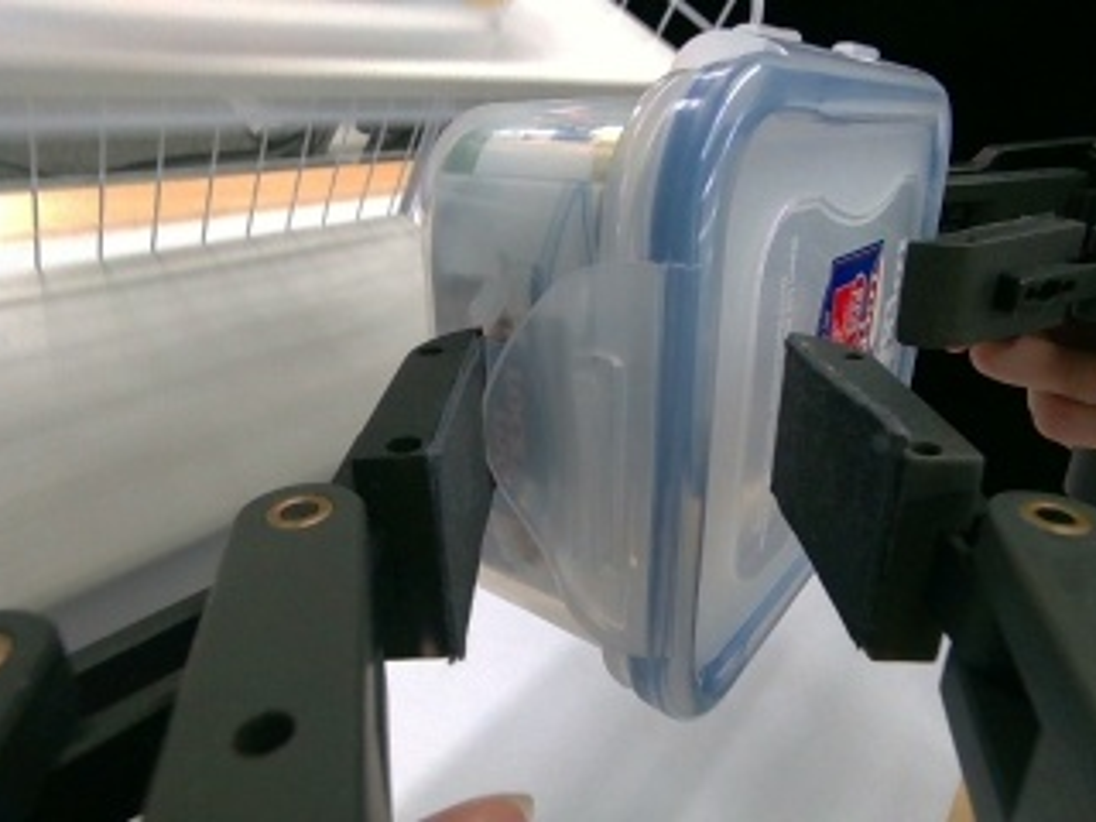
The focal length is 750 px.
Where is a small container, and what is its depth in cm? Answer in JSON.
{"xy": [669, 227], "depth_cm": 9.6}
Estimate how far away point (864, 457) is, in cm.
8.7
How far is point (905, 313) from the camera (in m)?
0.161
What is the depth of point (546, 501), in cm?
12.6
